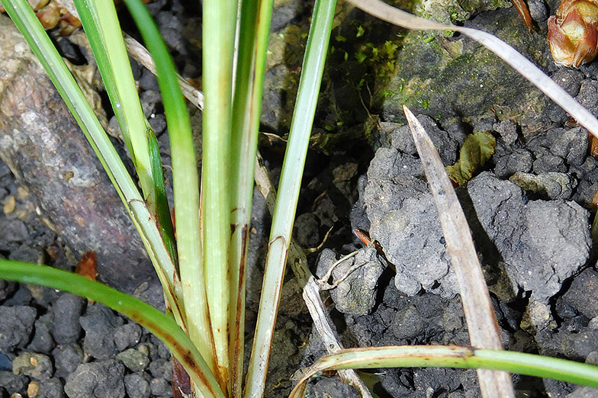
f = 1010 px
Q: Are the camera and the fallen leaf fragment at (x=471, y=157) less than 5 inches apart? Return a boolean.
A: False
Q: Check whether the distance from the camera to the point at (x=522, y=213) is below 10 inches. Return a boolean.
A: True
Q: what depth is the point at (x=490, y=125) at
No need to be exact.
A: About 8 inches.
Q: Give the 3D distance separating the point at (x=522, y=213) and the point at (x=490, y=125). No need to be exact.
A: About 1 inch.
Q: I need to know which is nearer the camera, the point at (x=596, y=155) or the point at (x=205, y=290).
A: The point at (x=205, y=290).
